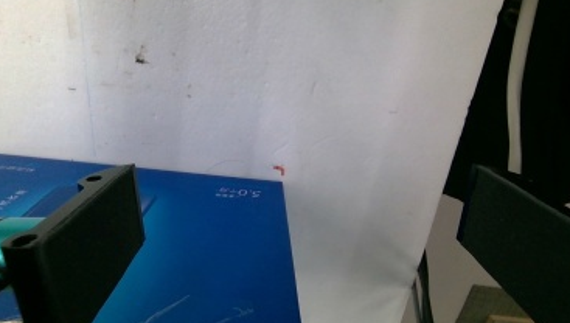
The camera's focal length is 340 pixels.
The 3D distance between point (471, 216) and point (389, 44) comes to 7.4 in.
From where the picture was taken, point (171, 125) is about 10.3 in away.
From the lens, point (471, 216) is about 3.8 in away.
The depth of point (73, 235) is 2.5 in.
By my estimate, point (224, 28) is 9.5 in from the camera.
The distance of point (34, 204) from point (190, 25) is about 6.1 in.
